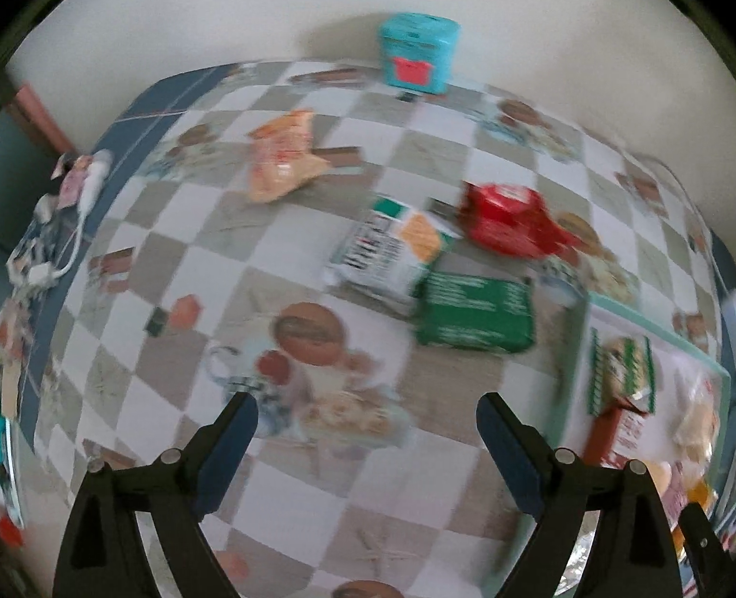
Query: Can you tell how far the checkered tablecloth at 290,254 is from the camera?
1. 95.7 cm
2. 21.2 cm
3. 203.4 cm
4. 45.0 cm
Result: 2. 21.2 cm
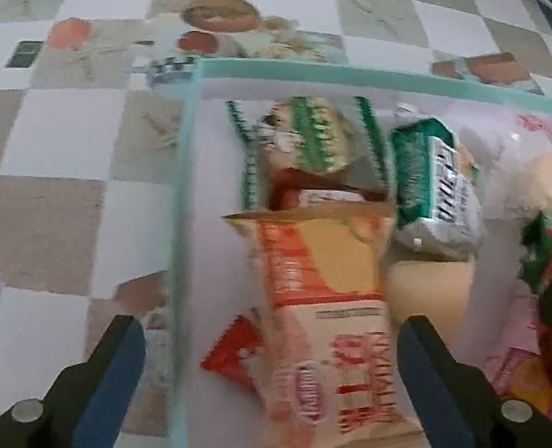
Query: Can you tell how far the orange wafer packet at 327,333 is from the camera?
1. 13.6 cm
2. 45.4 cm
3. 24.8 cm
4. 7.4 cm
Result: 1. 13.6 cm
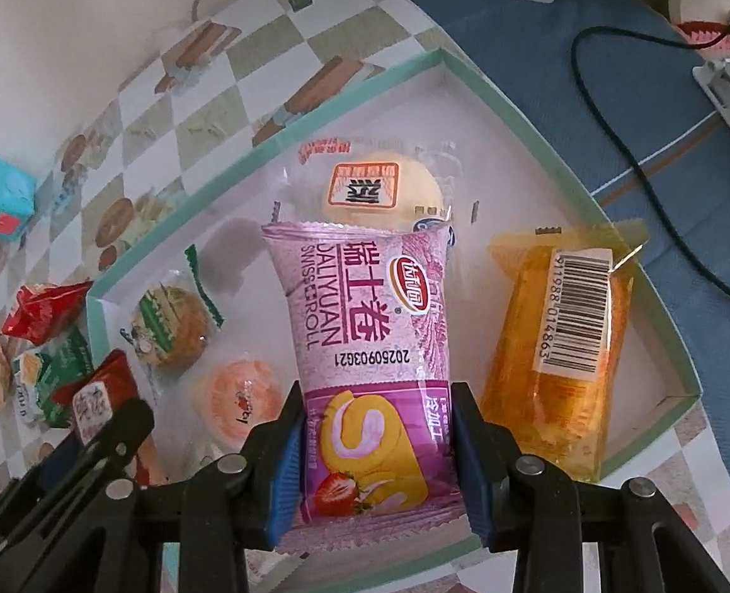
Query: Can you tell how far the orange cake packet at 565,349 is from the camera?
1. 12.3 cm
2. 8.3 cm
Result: 1. 12.3 cm
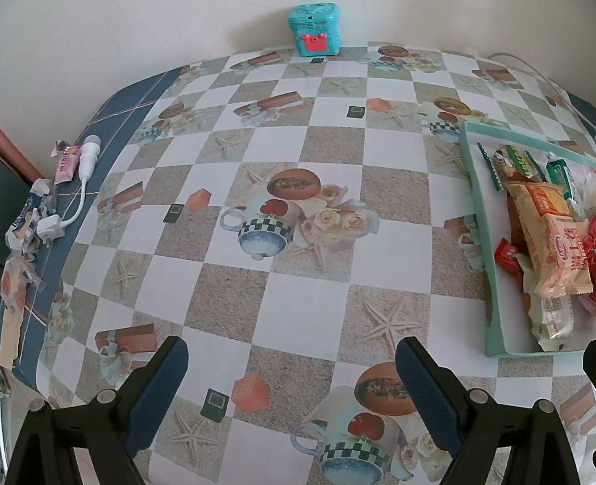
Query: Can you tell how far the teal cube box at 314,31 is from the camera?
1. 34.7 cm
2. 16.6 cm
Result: 1. 34.7 cm
